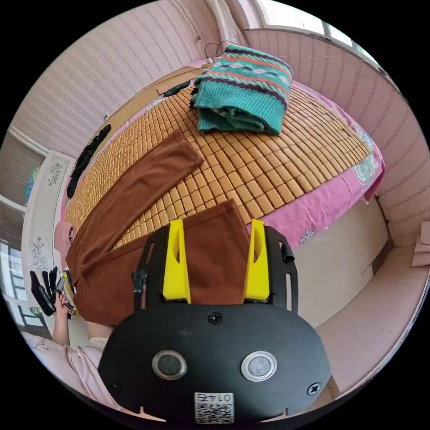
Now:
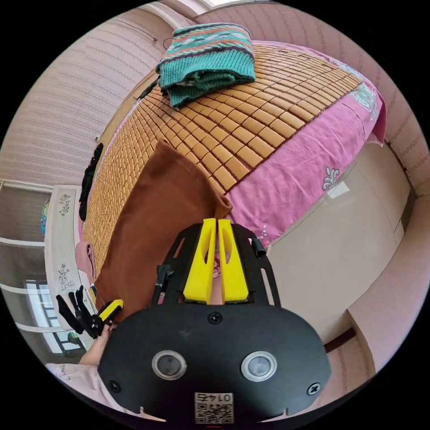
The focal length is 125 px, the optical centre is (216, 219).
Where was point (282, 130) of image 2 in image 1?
[284, 195]
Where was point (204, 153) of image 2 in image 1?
[219, 193]
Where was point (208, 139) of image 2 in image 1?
[225, 181]
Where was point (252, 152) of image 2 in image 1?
[257, 207]
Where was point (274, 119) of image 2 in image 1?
[282, 184]
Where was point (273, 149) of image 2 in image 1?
[273, 209]
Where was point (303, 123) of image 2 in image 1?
[302, 193]
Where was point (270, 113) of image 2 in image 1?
[280, 176]
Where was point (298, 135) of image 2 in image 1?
[295, 202]
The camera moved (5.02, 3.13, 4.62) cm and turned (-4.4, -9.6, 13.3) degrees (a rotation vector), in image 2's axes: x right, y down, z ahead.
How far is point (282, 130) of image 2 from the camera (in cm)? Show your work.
Match in image 1: (284, 195)
Lens distortion: too large to triangulate
Estimated depth ≈ 13.0 cm
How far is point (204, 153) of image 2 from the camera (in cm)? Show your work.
Match in image 1: (219, 193)
Lens distortion: too large to triangulate
Estimated depth ≈ 18.4 cm
